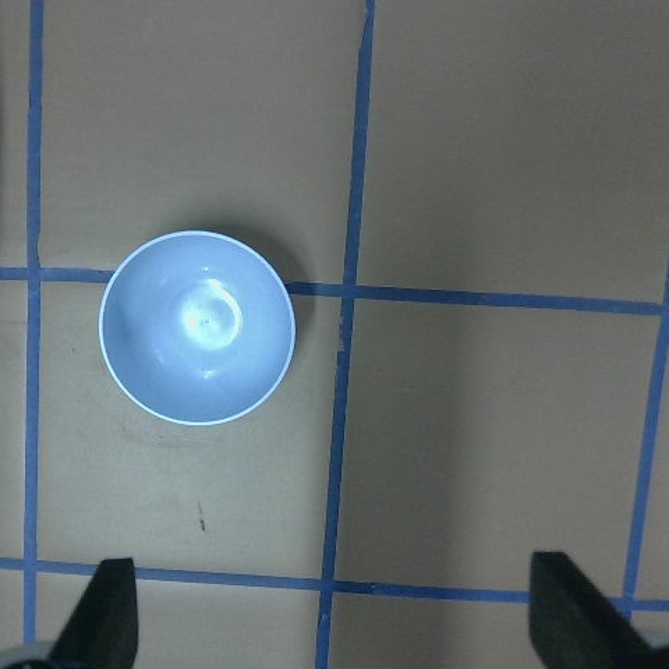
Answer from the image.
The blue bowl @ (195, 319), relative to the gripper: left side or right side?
Left.
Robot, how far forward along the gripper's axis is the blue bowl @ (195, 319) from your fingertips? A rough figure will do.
34 centimeters in the pointing direction.
